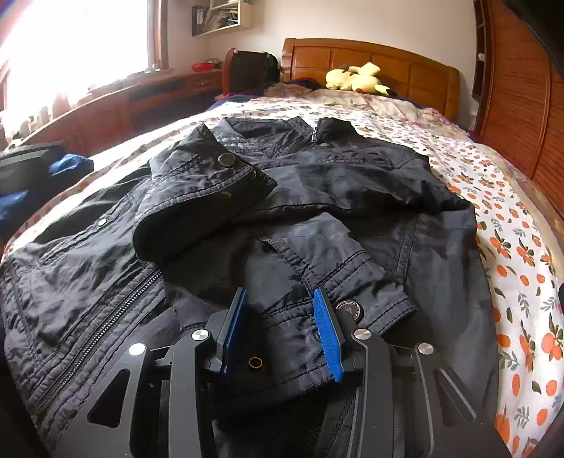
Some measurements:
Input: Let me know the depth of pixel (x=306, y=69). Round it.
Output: Around 130 centimeters
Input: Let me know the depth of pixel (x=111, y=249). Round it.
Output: Around 16 centimeters
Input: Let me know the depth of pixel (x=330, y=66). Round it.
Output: Around 122 centimeters
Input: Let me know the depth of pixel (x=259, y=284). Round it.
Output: Around 12 centimeters
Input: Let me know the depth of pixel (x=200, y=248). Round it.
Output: Around 14 centimeters
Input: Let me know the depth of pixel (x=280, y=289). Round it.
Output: Around 12 centimeters
